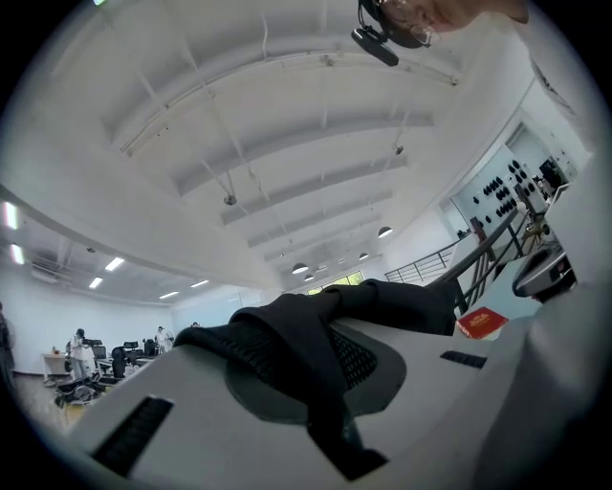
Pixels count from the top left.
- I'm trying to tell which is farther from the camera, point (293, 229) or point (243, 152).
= point (293, 229)
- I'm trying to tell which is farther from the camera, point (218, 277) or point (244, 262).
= point (244, 262)
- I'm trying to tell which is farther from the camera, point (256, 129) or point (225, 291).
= point (225, 291)
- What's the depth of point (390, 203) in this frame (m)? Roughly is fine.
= 5.4
